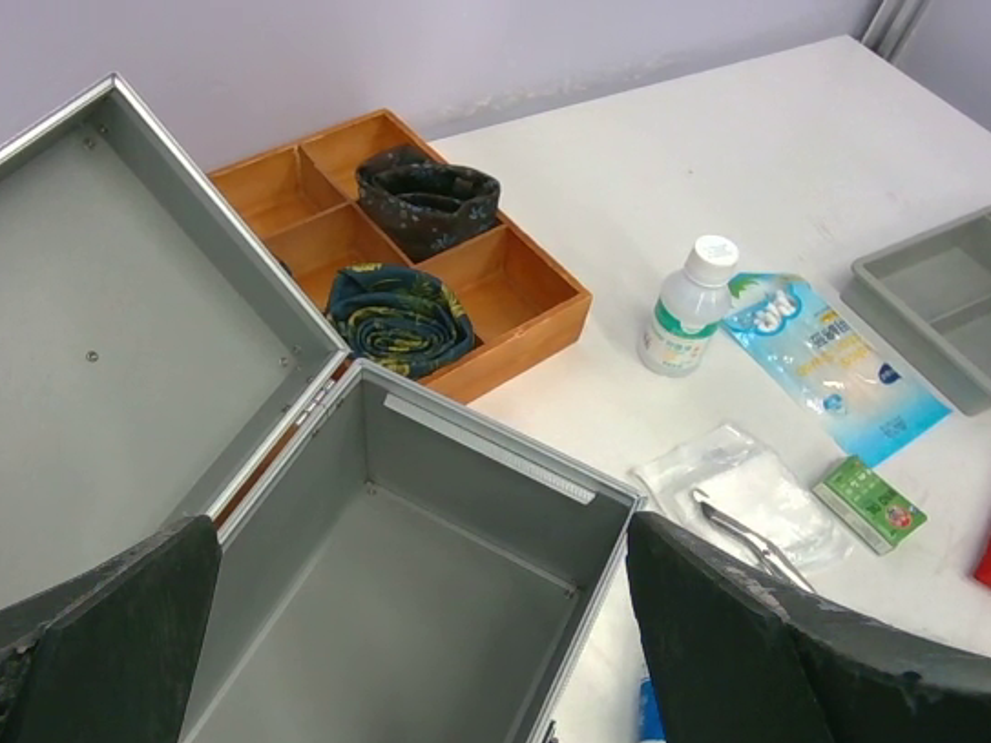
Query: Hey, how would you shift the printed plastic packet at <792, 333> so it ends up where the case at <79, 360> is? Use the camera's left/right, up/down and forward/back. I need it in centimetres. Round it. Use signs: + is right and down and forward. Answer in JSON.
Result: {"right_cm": -42, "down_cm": 4, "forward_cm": -21}
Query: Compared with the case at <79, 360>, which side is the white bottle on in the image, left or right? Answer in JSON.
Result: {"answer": "right"}
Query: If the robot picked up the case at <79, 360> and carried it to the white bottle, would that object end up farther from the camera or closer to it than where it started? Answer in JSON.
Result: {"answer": "farther"}
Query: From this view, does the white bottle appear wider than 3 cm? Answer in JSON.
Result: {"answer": true}
